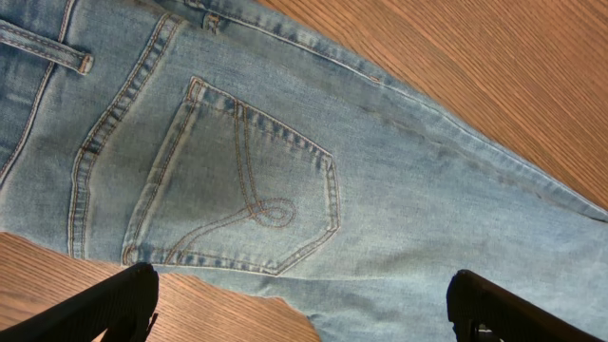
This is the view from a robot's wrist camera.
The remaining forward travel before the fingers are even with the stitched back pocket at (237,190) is 6 inches.
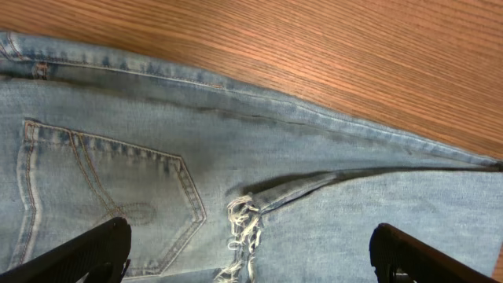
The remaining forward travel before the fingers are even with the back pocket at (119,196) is 5 inches.
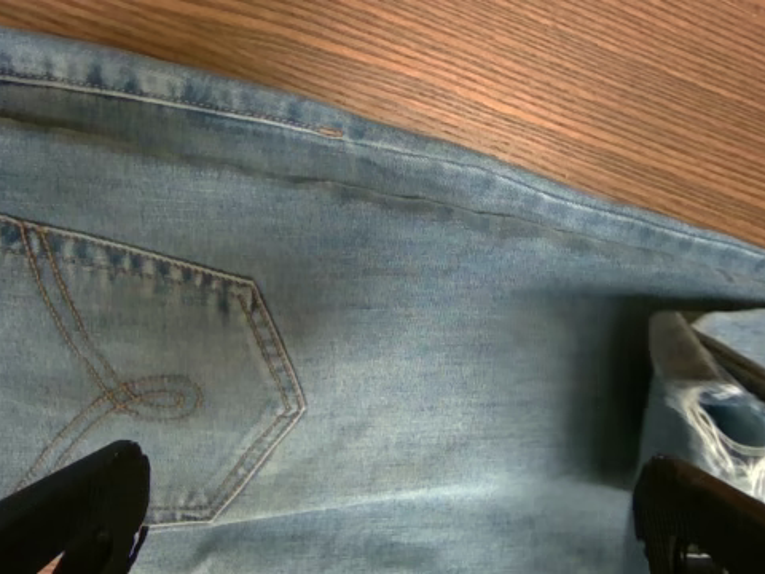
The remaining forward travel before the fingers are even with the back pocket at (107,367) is 5 inches.
